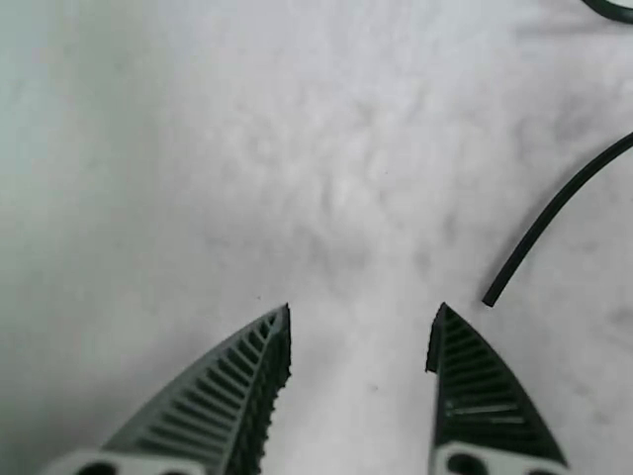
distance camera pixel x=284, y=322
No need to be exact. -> 12cm
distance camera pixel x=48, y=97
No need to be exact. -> 15cm
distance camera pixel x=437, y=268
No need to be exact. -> 14cm
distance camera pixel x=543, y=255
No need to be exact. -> 14cm
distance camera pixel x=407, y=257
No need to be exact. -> 14cm
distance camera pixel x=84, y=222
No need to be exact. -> 15cm
